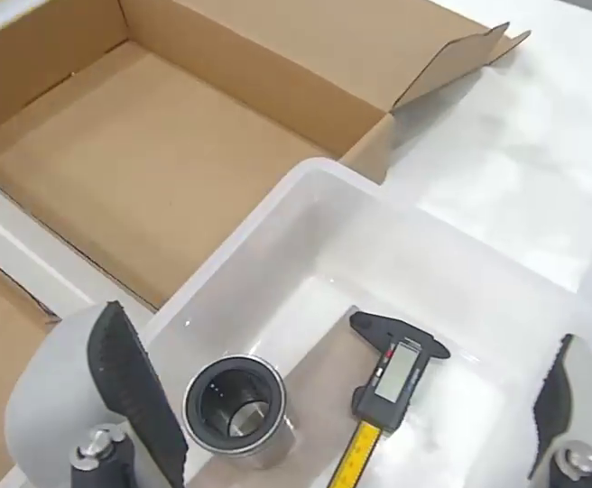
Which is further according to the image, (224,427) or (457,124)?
(457,124)

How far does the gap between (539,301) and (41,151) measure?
419 mm

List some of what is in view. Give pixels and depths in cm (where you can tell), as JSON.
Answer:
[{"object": "dark metal sleeve", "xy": [236, 409], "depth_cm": 26.4}, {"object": "clear plastic bin", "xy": [374, 191]}, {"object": "digital caliper", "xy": [379, 419], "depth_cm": 25.3}]

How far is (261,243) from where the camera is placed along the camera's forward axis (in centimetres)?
25.7

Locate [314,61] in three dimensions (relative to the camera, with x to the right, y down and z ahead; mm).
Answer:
(16, -144, 372)

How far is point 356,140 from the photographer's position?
370mm

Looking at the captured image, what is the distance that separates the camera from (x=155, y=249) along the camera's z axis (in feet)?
1.168

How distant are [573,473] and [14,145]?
0.481 m

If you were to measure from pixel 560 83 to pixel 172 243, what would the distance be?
0.426 meters

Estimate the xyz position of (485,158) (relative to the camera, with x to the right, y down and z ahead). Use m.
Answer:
(0.175, -0.081, 0.397)

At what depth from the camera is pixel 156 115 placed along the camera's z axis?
440 millimetres

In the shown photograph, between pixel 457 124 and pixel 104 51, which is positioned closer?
pixel 457 124

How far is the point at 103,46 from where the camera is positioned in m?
0.485

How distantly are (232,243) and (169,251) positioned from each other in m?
0.134

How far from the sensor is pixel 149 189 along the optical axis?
39.0 cm

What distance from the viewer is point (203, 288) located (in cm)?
22.6

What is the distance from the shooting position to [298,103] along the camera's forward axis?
39.3 cm

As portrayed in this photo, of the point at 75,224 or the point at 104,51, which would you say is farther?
the point at 104,51
